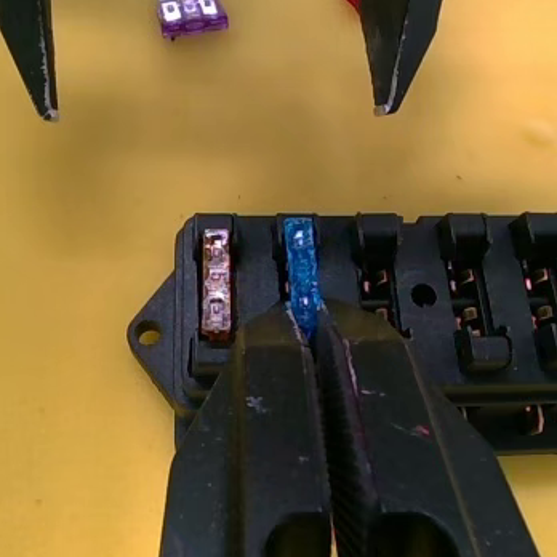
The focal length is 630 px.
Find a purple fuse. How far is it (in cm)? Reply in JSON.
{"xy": [197, 13], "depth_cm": 17.2}
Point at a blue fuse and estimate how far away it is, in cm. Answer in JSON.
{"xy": [301, 248], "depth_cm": 11.2}
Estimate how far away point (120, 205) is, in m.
0.152
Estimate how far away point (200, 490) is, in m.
0.063
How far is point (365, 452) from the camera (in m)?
0.063
